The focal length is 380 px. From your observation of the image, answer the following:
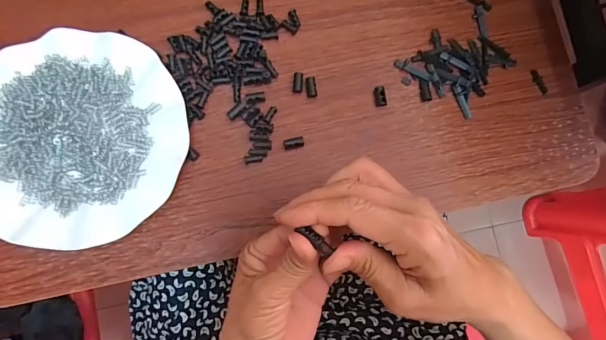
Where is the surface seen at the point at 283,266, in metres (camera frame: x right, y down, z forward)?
(-0.012, 0.062, 0.245)

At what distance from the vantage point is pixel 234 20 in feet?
1.203

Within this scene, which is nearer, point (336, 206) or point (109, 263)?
point (336, 206)

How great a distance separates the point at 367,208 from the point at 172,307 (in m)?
0.302

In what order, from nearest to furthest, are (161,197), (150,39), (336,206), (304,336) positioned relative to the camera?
1. (336,206)
2. (304,336)
3. (161,197)
4. (150,39)

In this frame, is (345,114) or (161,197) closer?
(161,197)

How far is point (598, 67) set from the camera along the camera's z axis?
441mm

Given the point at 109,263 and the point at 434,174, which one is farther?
the point at 434,174

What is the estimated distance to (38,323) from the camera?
48.8 cm

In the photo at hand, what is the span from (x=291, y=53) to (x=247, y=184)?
5.34 inches

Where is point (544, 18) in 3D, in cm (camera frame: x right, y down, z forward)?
(24.5, -15.4, 38.7)

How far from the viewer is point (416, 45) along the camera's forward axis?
1.255 ft

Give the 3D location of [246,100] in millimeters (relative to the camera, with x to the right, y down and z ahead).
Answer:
(-53, -65, 356)

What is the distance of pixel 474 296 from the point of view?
236mm

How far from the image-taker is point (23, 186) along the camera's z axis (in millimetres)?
323

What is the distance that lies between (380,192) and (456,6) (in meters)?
0.262

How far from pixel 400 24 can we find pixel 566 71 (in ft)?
0.570

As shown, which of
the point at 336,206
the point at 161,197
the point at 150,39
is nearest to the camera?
the point at 336,206

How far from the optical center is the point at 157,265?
0.337 meters

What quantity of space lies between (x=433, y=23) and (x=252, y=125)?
21.4cm

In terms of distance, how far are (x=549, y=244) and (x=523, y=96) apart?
65.9 centimetres

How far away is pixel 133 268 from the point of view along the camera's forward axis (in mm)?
334

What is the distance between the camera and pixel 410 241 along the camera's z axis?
0.214 meters
